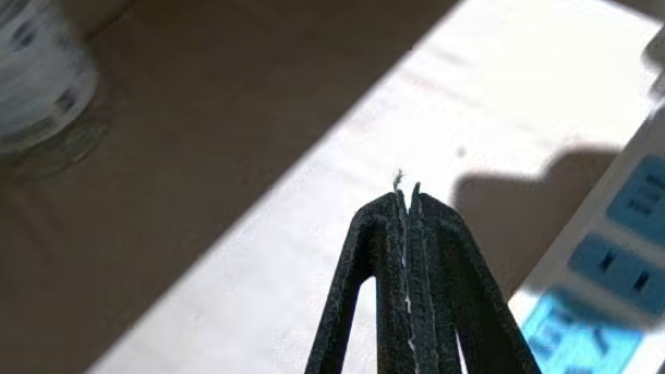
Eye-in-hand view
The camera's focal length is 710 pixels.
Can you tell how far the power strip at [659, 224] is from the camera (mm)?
266
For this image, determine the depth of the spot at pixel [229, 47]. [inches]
15.5
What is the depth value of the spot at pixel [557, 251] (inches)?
10.5
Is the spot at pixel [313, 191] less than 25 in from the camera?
Yes.
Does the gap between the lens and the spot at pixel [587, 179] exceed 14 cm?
Yes.
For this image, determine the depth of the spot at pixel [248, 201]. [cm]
33.7
